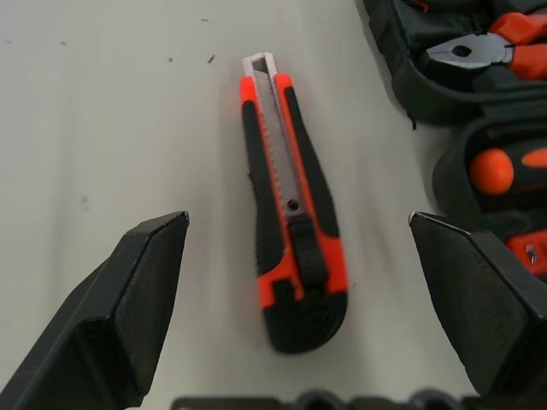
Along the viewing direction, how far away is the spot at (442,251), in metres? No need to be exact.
0.09 m
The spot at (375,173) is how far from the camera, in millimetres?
170 mm
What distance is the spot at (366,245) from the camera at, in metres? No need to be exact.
0.16 m
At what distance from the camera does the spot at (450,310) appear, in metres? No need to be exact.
0.08 m
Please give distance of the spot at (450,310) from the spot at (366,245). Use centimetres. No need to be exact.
7 cm
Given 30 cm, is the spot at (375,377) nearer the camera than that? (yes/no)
yes
